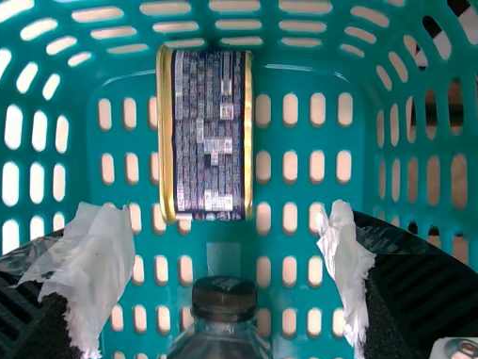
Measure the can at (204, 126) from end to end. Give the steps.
Real size ≈ 9.2 cm
Edges: (204, 51), (206, 220)
Size in pixels = √((206 − 204)² + (220 − 51)²) = 169 px
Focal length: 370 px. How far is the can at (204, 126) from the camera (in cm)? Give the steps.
Distance from the camera = focal length × real size / size in pixels = 370 × 9.2 / 169 = 20.1 cm
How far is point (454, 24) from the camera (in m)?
0.140
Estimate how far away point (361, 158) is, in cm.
24.8
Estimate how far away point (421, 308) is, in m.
0.082
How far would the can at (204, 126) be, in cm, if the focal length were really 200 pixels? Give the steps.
Distance from the camera = focal length × real size / size in pixels = 200 × 9.2 / 169 = 10.9 cm
